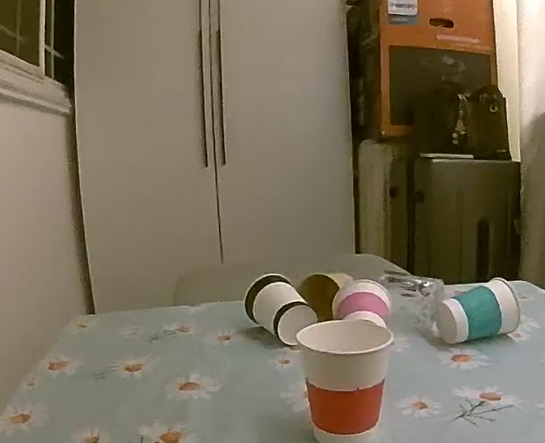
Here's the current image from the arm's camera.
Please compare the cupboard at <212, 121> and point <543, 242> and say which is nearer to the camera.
point <543, 242>
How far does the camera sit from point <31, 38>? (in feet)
4.7 ft
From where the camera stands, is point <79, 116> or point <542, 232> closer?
point <542, 232>
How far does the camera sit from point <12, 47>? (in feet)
4.4 ft
